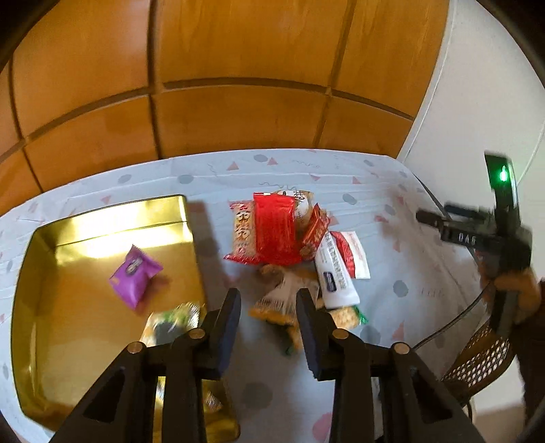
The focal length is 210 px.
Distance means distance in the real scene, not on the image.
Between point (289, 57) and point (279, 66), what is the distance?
0.100 ft

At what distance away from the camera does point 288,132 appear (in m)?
0.467

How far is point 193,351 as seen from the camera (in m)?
0.065

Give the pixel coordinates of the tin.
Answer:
(68,334)

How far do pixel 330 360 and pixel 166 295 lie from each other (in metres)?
0.210

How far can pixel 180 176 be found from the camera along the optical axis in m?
0.355

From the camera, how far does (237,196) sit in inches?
13.51

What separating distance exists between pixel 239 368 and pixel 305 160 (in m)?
0.428

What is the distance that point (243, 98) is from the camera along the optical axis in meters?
0.368

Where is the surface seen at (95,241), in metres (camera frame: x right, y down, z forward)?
(-0.261, 0.006, 0.237)

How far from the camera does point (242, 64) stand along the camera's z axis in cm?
30.6

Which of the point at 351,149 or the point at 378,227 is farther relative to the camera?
the point at 351,149

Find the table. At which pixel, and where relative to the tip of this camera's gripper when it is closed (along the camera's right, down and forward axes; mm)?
(375, 177), offset (274, -189, 341)

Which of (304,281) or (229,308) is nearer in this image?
(229,308)

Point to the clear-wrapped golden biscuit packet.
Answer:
(278, 307)

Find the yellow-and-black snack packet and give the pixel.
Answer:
(170, 324)

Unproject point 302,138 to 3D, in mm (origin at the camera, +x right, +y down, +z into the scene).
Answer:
(89, -254, 490)

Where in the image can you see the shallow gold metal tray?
(51,307)

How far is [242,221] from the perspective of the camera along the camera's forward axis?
0.918 feet

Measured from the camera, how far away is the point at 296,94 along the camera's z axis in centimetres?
39.1

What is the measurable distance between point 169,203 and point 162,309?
0.135 metres

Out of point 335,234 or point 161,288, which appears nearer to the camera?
point 161,288
